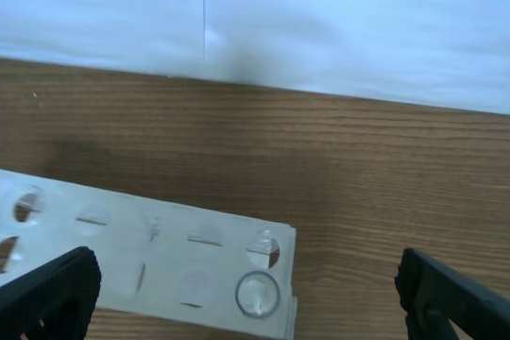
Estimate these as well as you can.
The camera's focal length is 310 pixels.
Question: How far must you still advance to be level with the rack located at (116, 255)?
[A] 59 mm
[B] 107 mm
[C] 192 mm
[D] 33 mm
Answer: D

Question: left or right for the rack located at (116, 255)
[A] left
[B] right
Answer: A

